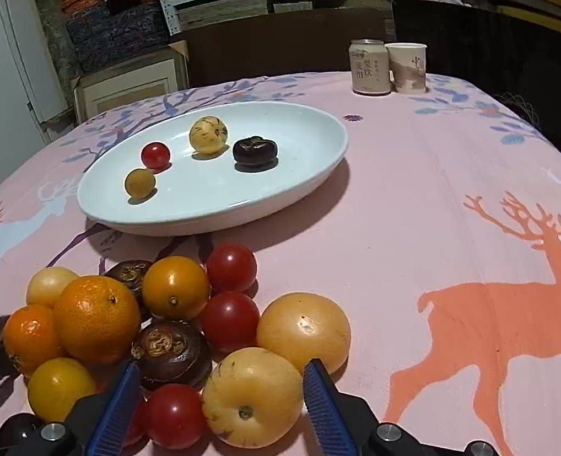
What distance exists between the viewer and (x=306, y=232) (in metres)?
0.24

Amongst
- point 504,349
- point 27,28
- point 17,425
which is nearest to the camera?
point 17,425

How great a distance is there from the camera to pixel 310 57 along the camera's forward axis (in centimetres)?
125.8

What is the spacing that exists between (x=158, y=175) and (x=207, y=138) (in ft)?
0.21

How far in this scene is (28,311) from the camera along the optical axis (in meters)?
0.15

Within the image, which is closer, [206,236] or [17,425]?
[17,425]

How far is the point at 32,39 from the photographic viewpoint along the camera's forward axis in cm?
114.2

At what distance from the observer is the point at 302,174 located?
0.955 feet

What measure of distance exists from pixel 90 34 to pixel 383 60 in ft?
5.26

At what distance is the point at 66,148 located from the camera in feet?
1.70

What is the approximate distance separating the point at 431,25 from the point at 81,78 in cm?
160.0

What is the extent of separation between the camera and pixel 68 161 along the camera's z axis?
45.8 centimetres

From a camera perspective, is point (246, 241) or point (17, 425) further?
point (246, 241)

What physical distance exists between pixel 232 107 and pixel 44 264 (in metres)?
0.28

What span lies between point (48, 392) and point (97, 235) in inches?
7.08

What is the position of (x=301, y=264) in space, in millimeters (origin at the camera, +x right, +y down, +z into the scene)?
(13, 22, 212)

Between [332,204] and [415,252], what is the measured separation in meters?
0.08

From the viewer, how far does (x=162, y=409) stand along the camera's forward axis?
0.11 meters

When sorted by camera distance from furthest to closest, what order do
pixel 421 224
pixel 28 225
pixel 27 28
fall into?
pixel 27 28, pixel 28 225, pixel 421 224

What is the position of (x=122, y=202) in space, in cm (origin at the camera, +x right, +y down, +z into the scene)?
(-14.5, -2.8, 29.3)

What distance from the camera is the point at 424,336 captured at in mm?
157

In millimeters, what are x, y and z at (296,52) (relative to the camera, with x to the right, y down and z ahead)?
(92, -715, 1255)

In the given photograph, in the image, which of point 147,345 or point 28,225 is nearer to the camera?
point 147,345
